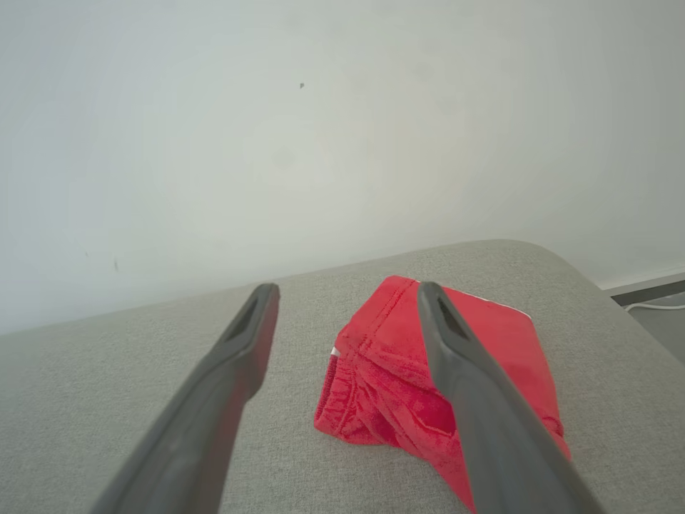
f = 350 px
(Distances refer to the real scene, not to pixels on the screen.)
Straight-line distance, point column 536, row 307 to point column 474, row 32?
about 12.2 inches
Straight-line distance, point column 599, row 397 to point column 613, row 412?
about 0.5 inches
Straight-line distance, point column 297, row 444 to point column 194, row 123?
about 14.3 inches
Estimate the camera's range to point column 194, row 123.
about 16.5 inches
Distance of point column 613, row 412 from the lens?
about 8.3 inches
